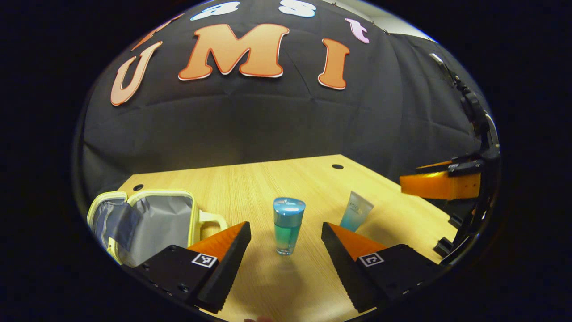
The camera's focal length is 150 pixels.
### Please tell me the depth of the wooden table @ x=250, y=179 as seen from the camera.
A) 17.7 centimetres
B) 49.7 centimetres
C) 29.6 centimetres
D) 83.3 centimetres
B

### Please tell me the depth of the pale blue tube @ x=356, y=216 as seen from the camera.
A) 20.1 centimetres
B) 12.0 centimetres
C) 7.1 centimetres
A

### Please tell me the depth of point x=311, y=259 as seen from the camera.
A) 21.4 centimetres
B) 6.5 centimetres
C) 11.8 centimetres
A

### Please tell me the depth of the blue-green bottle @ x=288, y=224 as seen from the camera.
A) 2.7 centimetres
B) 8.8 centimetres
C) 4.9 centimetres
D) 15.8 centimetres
D

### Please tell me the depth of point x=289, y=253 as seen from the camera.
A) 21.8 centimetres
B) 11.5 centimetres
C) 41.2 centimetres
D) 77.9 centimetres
A

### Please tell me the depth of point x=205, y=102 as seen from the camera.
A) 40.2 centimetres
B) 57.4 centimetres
A

